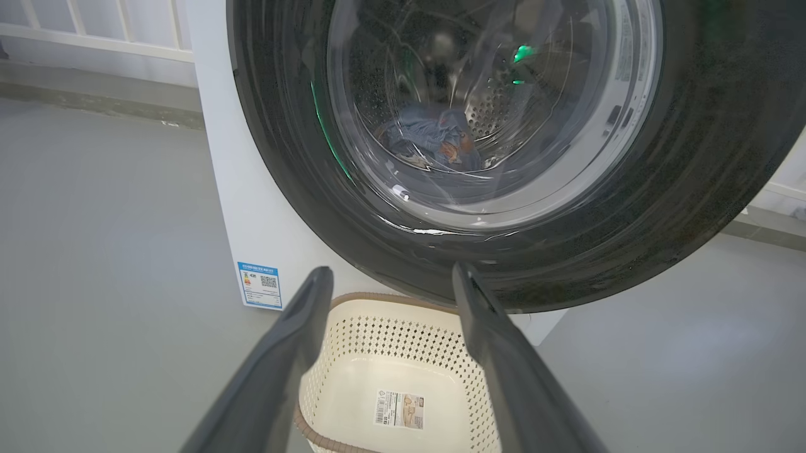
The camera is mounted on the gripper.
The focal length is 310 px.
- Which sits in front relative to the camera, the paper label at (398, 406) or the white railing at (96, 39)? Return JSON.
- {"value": "paper label"}
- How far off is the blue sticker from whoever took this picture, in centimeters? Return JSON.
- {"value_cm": 48.3}
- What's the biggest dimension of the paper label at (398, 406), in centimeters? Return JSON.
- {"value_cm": 7.2}
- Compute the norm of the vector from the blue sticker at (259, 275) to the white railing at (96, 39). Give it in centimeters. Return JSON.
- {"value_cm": 113.6}
